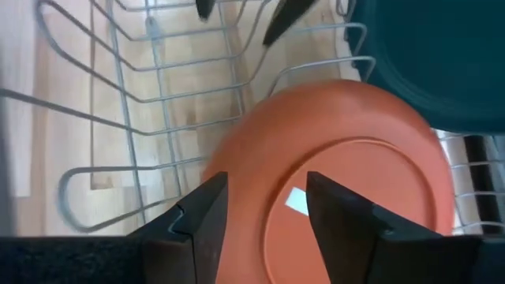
Question: What's the approach-axis offset to the silver rack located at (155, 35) from the fingertips, in mm? Return JSON.
Answer: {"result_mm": 158}

Question: Can you tell me the distance from the gripper's fingers to the orange plate located at (334, 127), in mm? Return JSON.
Answer: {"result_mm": 67}

Question: With depth held fixed, what translation aligns the gripper with the silver rack, in mm? Return JSON. Use signs: + is right and up.
Answer: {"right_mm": -100, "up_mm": 63}

Question: Lateral shift needed to align the end effector with the dark green top plate located at (435, 39), in mm? Return JSON. Count right as positive.
Answer: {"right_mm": 147}

Question: Determine if the end effector, advanced 60 millimeters along its pointing direction, would still be short of the dark green top plate located at (435, 39). Return JSON.
Answer: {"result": true}

Question: Hand frame: the dark green top plate located at (435, 39)'s up/down offset from the tool axis, in mm? Return JSON. Positive means up.
Answer: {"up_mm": 60}

